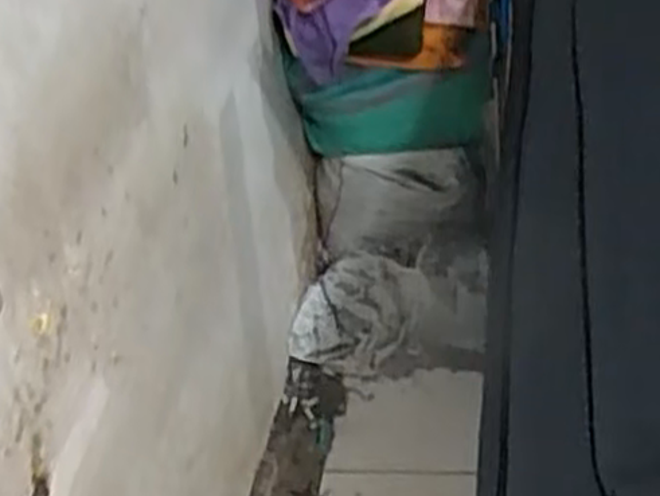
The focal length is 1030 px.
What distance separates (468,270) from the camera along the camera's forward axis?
214.1 cm

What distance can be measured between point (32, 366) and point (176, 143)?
1.379ft

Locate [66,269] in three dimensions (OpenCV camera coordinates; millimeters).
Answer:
(-298, 26, 1192)

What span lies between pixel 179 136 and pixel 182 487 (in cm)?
52.7

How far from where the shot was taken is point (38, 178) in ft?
3.585

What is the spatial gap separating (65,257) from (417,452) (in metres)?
0.997

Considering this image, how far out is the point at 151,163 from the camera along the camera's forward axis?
1.357 meters

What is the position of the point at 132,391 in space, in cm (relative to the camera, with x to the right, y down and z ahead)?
(-25.8, 18.9, 135.8)

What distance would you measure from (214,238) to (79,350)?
1.442 ft

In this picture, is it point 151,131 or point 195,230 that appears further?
point 195,230

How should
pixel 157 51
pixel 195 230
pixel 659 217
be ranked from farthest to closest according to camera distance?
1. pixel 195 230
2. pixel 157 51
3. pixel 659 217

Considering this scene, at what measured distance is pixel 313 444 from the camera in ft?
6.595

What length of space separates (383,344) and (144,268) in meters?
0.846

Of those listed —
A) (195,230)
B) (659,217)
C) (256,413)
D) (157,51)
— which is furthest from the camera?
(256,413)

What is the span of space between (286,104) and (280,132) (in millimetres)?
64

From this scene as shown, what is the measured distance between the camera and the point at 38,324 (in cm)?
113.4

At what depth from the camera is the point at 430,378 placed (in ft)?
6.738

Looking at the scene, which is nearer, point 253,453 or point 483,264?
point 253,453

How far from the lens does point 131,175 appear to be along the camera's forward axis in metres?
1.311

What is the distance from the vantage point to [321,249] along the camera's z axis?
2.368 metres

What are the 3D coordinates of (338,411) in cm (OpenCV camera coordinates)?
(1.6, 32.7, 204.0)

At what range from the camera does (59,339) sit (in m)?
1.177

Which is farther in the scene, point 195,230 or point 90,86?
point 195,230
